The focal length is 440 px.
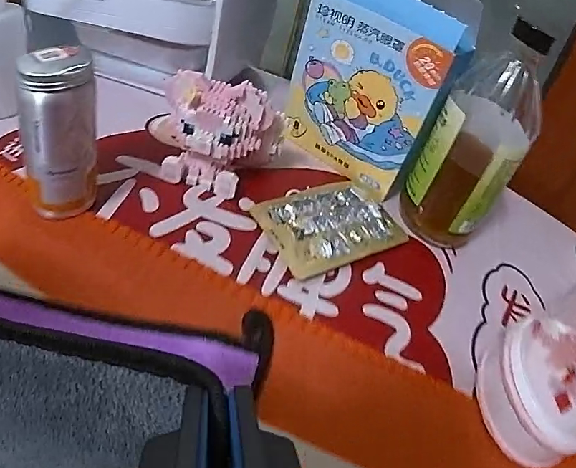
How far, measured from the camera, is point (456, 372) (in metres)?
0.286

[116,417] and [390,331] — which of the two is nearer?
[116,417]

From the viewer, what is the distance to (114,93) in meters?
0.409

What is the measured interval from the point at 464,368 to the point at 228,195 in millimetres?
219

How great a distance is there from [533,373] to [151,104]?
397 millimetres

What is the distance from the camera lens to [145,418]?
0.387 feet

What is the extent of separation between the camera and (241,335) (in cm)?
25.9

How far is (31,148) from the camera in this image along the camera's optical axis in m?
0.244

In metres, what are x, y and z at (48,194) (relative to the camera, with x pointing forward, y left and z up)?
(0.266, 0.161, 0.030)

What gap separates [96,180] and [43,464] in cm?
21.2

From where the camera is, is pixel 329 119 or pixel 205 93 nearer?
pixel 205 93

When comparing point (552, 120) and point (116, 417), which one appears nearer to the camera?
point (116, 417)

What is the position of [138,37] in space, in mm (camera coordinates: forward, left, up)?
(383, 138, 197)

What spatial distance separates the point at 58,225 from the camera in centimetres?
27.9

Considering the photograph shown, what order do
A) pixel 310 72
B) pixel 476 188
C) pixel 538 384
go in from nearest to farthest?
1. pixel 538 384
2. pixel 476 188
3. pixel 310 72

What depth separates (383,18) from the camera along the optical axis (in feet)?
0.970

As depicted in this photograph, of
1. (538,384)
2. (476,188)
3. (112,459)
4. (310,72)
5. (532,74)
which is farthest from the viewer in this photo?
(310,72)

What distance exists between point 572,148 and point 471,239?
0.687ft

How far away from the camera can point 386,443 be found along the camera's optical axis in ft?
0.776

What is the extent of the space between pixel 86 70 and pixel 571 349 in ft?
1.095

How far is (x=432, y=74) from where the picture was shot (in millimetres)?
298

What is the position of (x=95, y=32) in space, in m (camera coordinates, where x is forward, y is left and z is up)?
(0.401, 0.194, 0.222)

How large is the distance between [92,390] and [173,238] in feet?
0.602
